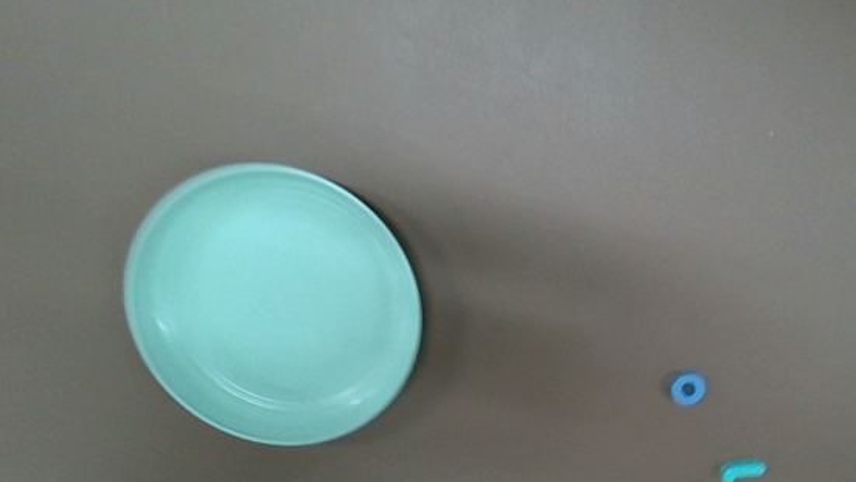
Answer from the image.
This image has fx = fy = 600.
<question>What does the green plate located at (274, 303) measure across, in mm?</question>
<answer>200</answer>
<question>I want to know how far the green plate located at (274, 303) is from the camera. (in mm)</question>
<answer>426</answer>
